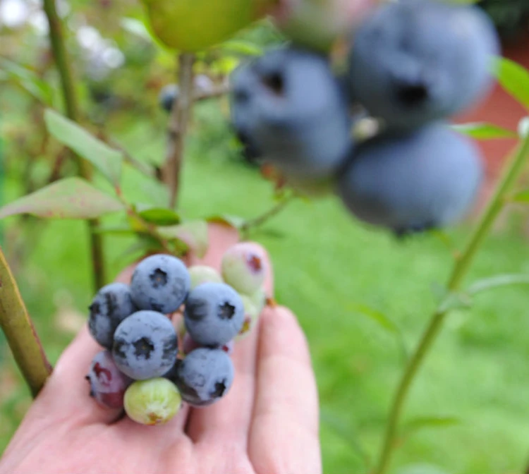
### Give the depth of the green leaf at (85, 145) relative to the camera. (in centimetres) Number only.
23.3

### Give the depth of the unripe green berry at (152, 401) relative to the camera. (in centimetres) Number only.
22.3

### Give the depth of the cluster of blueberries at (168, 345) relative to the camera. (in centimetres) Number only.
22.2

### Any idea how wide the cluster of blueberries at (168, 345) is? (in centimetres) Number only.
4.0

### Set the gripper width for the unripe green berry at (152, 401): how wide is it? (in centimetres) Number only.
1.5

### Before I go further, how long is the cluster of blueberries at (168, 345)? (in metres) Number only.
0.058

